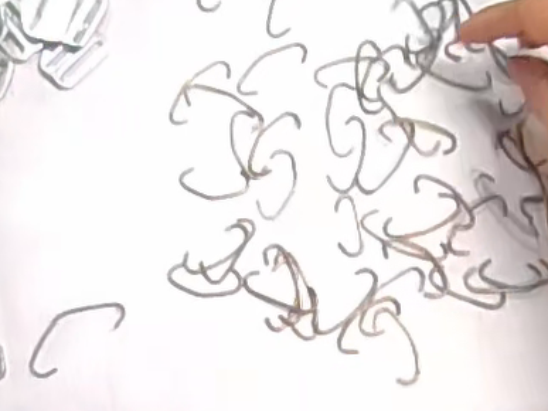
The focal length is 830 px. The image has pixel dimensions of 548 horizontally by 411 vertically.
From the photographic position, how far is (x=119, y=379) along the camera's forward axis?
349 mm

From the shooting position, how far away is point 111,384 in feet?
1.143

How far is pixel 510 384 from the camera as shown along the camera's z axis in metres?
0.357

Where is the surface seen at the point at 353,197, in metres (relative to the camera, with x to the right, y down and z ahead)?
(0.036, -0.004, 0.375)

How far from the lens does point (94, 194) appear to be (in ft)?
1.213

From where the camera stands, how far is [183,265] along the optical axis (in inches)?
14.30

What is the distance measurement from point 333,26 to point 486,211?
11.3cm

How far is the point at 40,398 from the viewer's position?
0.345 m

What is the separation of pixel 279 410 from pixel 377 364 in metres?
0.046

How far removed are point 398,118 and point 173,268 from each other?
4.92 inches

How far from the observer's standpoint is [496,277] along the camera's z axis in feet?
1.212

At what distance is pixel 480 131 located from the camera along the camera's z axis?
385mm

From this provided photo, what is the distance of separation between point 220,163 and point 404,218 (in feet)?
0.284

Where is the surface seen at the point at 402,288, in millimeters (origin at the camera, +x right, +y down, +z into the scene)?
(56, 36, 366)

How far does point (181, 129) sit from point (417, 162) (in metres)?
0.109

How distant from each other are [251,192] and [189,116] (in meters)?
0.046

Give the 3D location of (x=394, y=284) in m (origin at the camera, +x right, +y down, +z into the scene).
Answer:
(0.053, 0.034, 0.366)

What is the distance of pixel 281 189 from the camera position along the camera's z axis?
0.374 m
